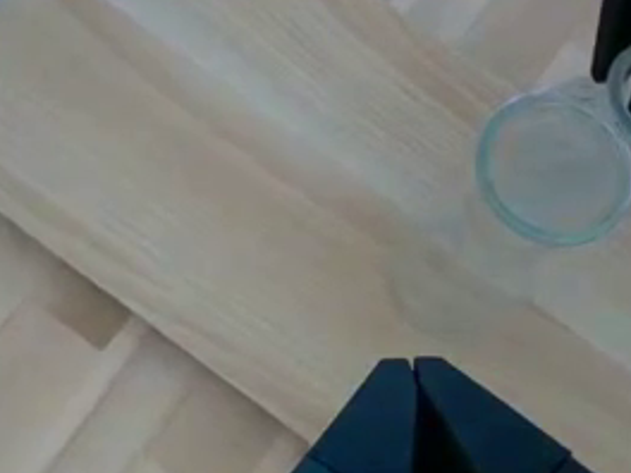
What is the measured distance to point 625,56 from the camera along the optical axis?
0.870 ft

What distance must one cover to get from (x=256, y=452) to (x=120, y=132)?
16.5 centimetres

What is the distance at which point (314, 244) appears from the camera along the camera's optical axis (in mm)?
356

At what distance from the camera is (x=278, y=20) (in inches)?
15.18

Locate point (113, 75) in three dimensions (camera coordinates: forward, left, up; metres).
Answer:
(0.372, 0.096, 0.077)

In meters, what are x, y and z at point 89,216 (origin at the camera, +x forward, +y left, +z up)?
(0.353, 0.102, 0.009)

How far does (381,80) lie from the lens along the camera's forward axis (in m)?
0.380

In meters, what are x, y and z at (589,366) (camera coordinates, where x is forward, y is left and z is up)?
(0.348, -0.125, -0.060)

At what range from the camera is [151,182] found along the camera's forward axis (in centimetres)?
36.0

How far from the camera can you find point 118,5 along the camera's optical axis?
0.382 m

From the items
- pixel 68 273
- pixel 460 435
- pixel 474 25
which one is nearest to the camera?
pixel 460 435

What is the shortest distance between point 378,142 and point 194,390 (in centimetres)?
15.0

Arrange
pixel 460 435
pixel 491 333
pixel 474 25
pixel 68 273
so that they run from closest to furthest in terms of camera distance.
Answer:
pixel 460 435 → pixel 491 333 → pixel 68 273 → pixel 474 25

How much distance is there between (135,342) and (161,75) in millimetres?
130

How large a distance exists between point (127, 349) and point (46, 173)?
0.093 meters

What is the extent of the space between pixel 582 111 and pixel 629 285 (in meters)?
0.165

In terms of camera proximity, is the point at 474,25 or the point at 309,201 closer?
the point at 309,201

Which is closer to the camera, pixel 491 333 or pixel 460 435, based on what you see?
pixel 460 435

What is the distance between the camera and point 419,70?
1.255ft

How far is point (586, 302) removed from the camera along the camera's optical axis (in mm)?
356

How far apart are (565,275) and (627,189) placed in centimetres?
14.6

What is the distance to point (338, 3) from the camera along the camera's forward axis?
0.390 m
